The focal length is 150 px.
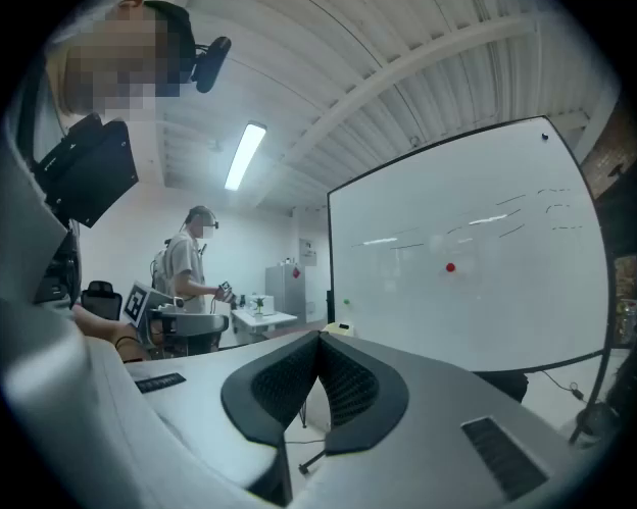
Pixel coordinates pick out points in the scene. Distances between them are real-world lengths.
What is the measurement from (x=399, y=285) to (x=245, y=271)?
306.8 cm

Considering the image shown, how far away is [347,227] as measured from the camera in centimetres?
85.4

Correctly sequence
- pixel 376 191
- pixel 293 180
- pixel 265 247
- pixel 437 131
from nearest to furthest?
pixel 376 191, pixel 437 131, pixel 293 180, pixel 265 247

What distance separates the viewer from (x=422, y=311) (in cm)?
54.2

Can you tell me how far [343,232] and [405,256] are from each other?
37.2 centimetres

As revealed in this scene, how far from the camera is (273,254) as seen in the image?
3527mm

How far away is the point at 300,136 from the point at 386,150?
1.41 m

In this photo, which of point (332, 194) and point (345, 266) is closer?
point (345, 266)

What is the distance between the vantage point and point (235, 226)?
9.998ft

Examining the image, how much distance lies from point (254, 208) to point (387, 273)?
11.457 ft

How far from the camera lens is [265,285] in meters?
3.18

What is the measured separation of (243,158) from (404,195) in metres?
1.93

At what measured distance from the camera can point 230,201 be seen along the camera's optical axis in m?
3.04

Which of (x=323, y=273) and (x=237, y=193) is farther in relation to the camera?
(x=323, y=273)

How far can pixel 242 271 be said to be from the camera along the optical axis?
3002 mm

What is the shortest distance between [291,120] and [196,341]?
7.739ft

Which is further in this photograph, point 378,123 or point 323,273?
point 323,273

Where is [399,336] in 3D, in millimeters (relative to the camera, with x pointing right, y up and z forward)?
(355, -360, 586)

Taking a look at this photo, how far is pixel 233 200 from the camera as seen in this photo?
3.09 meters

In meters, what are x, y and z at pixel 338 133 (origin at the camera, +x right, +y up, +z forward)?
(0.280, 1.731, 1.845)

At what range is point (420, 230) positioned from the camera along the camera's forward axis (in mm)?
587

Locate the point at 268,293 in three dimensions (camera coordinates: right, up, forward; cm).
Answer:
(-102.5, -80.5, 306.7)

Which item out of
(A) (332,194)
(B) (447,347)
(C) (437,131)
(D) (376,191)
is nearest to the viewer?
(B) (447,347)
